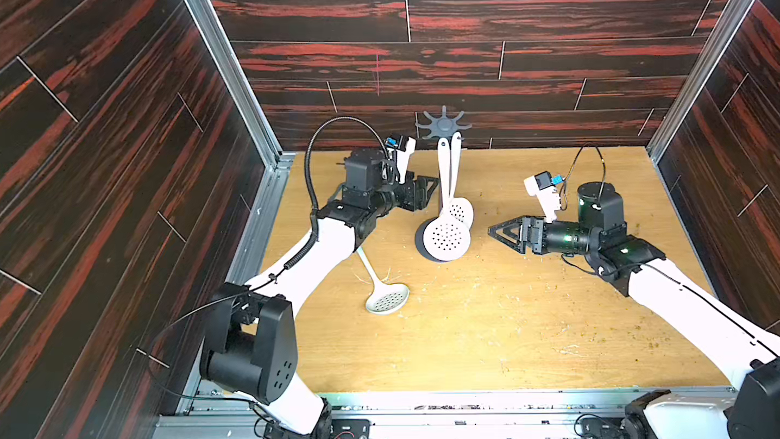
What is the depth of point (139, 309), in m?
0.722
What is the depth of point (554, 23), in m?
0.919
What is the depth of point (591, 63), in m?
0.999
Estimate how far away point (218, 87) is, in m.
0.984
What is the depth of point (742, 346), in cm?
44.5
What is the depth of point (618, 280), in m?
0.594
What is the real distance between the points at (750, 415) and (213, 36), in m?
1.163
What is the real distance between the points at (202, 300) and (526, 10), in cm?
99.4
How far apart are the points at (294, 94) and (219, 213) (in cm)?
36.7
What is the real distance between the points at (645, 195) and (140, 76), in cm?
123.8
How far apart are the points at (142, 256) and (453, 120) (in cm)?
62.6
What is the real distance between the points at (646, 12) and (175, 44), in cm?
102.4
